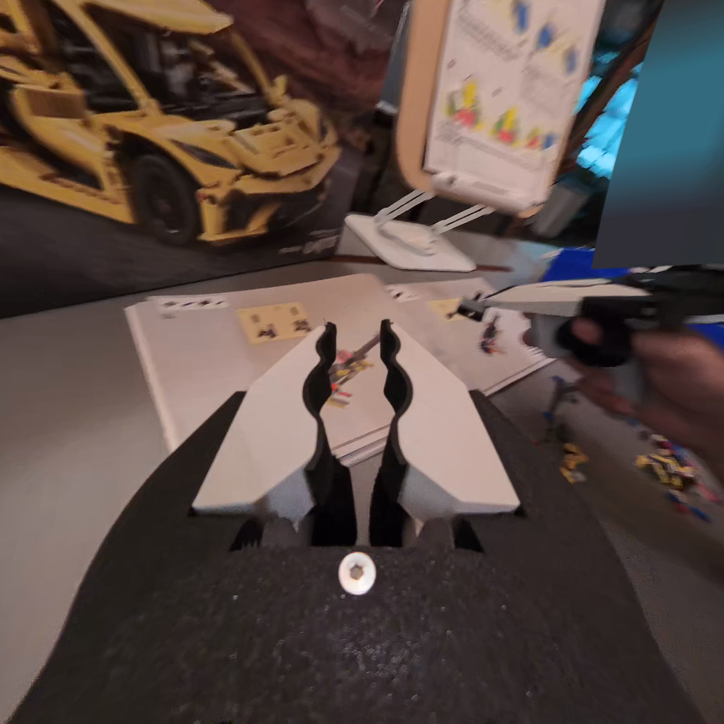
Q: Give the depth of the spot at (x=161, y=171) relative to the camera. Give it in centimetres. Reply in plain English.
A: The distance between the lens and the spot at (x=161, y=171) is 21 centimetres.
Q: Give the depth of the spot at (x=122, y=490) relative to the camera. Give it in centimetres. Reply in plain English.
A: The distance between the lens and the spot at (x=122, y=490) is 16 centimetres.
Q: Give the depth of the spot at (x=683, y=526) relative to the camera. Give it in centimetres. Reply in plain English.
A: The distance between the lens and the spot at (x=683, y=526) is 29 centimetres.
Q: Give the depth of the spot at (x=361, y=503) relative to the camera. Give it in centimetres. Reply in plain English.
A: The distance between the lens and the spot at (x=361, y=503) is 20 centimetres.
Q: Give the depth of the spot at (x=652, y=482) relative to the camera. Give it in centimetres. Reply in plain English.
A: The distance between the lens and the spot at (x=652, y=482) is 32 centimetres.
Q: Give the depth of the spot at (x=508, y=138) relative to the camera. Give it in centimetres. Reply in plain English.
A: The distance between the lens and the spot at (x=508, y=138) is 42 centimetres.
